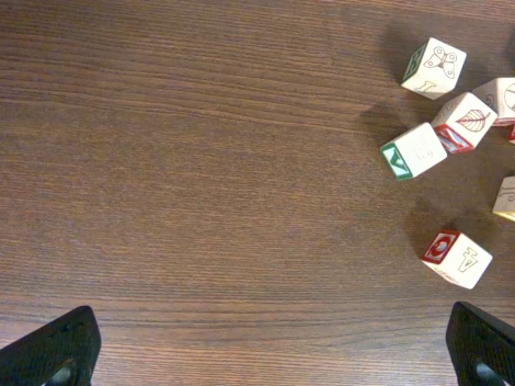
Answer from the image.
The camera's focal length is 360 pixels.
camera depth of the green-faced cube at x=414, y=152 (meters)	0.25
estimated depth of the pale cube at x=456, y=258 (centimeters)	26
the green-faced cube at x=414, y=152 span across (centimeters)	4
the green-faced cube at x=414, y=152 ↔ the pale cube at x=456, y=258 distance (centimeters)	8
